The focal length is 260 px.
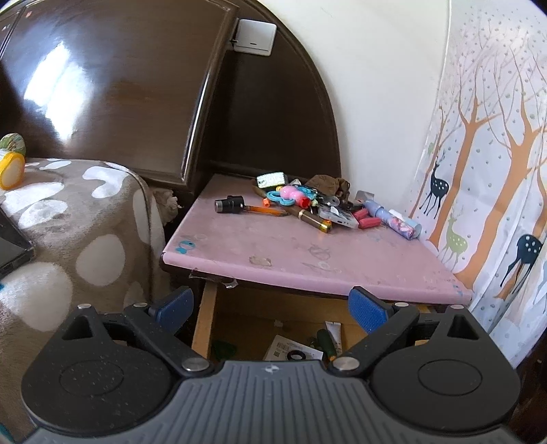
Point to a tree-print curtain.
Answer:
[478,170]

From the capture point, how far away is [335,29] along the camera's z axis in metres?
0.465

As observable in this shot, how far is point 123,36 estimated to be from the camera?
335 mm

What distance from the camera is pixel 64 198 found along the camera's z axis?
9.77 inches

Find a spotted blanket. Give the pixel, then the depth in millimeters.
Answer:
(68, 222), 218 millimeters

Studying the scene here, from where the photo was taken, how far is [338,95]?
0.551 m

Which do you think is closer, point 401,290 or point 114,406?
point 114,406

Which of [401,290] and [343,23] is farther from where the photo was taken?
[343,23]

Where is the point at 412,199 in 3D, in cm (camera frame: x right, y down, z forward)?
(36.8, -7.8, 59.8)

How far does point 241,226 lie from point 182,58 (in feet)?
1.063

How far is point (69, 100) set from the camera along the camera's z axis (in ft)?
1.132

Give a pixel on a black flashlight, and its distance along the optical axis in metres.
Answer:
[229, 205], 0.388 metres

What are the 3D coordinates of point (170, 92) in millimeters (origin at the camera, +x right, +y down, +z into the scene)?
(-176, -238, 375)

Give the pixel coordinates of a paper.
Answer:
(290, 348)

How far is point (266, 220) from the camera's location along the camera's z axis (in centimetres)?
40.2

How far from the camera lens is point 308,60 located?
487mm

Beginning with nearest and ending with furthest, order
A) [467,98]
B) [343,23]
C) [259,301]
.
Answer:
1. [259,301]
2. [467,98]
3. [343,23]

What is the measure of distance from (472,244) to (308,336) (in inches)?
13.21

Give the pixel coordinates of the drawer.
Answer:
(205, 324)

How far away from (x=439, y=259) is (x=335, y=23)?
58.9 centimetres

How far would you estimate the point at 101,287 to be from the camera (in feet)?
0.721

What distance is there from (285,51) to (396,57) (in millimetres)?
294
